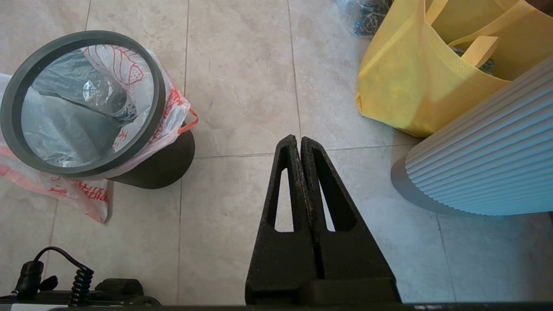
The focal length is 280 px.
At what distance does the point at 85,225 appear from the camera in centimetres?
65.3

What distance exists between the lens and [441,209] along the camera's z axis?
623 millimetres

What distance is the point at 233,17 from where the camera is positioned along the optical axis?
32.52 inches

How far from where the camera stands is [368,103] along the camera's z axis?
2.262 feet

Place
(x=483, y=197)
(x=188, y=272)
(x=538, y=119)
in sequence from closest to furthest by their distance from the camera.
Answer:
(x=538, y=119) < (x=483, y=197) < (x=188, y=272)

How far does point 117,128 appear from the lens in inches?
21.34

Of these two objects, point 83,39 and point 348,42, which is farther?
point 348,42

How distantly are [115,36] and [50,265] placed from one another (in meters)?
0.540

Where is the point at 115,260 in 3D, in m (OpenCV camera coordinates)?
(-0.368, 0.236, 0.630)

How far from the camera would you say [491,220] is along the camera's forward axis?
2.164 feet

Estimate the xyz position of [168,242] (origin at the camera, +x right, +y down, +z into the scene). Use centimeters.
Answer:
(-25.1, 19.8, 64.3)

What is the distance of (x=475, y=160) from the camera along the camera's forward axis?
1.337 ft

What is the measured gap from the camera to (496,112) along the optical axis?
34.1 cm

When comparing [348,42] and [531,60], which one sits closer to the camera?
[531,60]

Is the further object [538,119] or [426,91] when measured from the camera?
[426,91]

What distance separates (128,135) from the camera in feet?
1.467

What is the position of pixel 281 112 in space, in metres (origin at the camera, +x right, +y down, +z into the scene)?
(0.013, -0.118, 0.734)

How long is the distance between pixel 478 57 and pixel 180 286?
27.84 inches

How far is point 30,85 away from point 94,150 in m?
0.145

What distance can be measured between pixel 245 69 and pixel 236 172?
0.294 m

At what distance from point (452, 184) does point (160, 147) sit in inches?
19.72

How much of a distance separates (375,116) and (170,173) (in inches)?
19.83

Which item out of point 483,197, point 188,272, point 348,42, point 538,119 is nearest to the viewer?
point 538,119
